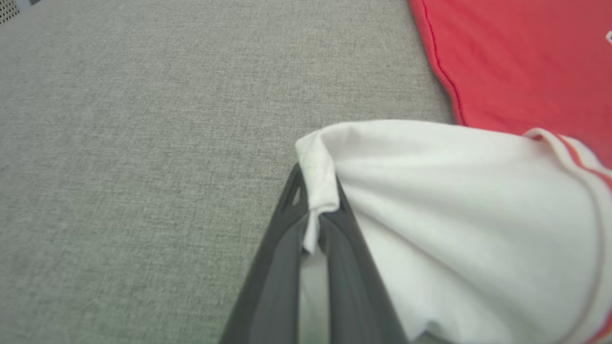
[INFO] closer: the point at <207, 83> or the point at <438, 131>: the point at <438, 131>
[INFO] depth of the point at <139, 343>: 0.091 metres
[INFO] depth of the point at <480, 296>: 0.088 metres
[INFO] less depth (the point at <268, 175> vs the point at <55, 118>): the point at <268, 175>
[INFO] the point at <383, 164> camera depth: 0.101 metres
